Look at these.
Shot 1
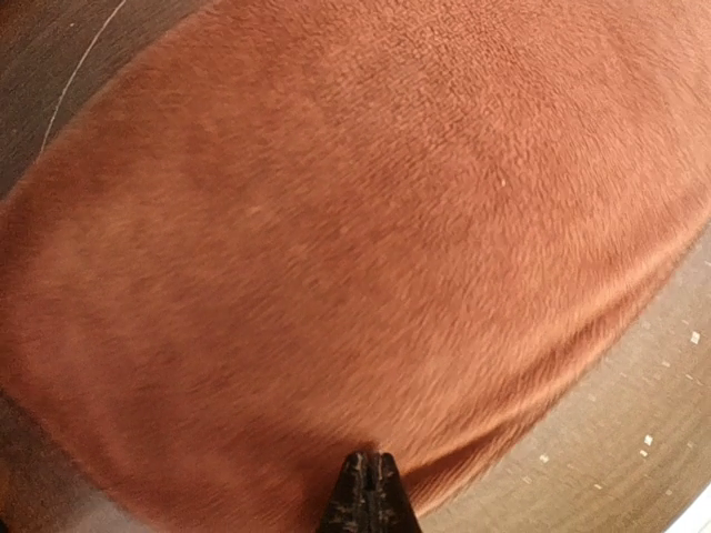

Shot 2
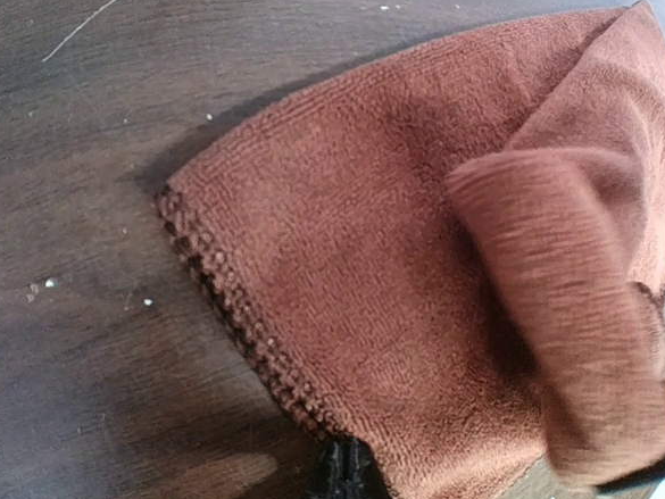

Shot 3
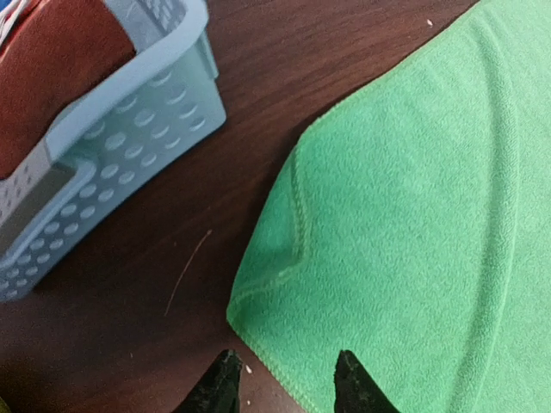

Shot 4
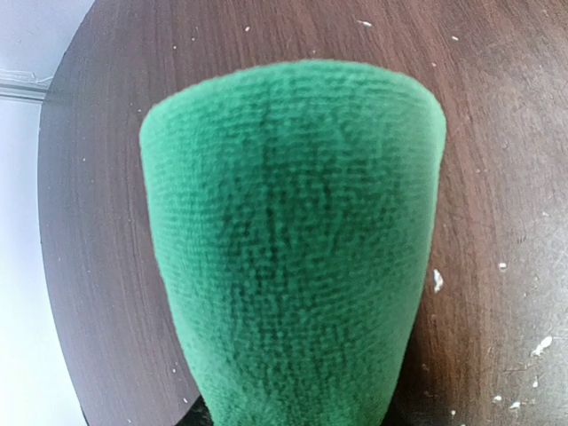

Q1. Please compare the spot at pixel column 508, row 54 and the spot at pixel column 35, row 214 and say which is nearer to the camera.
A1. The spot at pixel column 508, row 54.

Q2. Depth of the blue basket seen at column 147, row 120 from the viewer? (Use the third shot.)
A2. Approximately 4.0 in.

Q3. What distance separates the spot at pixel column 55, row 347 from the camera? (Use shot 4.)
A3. Approximately 15.6 in.

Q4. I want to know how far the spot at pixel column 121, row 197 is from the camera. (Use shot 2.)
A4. Approximately 3.1 in.

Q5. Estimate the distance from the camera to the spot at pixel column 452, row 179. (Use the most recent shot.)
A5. Approximately 3.1 in.

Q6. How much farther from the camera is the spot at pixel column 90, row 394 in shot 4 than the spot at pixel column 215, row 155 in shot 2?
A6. 8.1 in.

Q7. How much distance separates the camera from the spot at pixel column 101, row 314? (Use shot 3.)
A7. Approximately 5.7 in.

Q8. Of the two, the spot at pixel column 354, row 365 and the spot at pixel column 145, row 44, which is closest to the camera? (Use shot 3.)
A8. The spot at pixel column 354, row 365.

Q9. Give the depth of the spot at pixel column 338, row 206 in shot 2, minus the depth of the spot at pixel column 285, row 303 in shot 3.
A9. -1.9 in.

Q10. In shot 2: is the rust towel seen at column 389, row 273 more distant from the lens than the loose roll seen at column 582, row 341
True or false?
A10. True.

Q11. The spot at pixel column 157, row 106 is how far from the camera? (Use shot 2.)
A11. Approximately 3.2 in.

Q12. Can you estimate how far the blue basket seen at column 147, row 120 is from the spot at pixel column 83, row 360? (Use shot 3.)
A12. Approximately 6.3 in.

